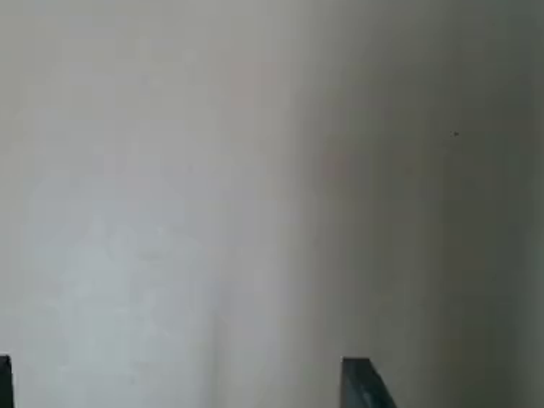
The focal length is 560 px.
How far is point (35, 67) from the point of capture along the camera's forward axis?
24.03 inches

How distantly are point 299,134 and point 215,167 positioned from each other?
102 millimetres

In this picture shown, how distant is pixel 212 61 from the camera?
24.71 inches

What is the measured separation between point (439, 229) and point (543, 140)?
0.506 feet

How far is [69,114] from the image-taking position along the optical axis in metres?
0.616

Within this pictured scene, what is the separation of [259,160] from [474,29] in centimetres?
28.4

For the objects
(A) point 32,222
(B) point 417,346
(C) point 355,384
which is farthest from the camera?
(B) point 417,346

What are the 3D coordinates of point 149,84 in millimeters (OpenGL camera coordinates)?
(-140, 136, -623)

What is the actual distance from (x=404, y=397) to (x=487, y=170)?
0.274 metres

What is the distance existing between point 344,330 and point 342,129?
0.754 feet

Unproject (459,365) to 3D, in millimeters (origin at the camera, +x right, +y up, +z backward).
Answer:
(211, -183, -667)

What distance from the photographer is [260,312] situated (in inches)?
25.44

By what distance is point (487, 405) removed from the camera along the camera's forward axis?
67.2cm

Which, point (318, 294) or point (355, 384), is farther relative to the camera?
point (318, 294)

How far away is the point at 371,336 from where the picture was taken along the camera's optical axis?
25.89 inches

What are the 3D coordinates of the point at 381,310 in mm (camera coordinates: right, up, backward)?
(122, -121, -657)

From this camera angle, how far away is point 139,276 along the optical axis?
63.2cm

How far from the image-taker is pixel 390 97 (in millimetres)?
646

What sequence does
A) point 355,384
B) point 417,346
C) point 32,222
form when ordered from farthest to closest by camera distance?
1. point 417,346
2. point 32,222
3. point 355,384

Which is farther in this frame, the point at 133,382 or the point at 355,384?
the point at 133,382

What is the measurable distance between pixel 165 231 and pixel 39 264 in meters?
0.151

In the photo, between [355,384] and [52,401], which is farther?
[52,401]

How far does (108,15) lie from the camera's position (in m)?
0.615
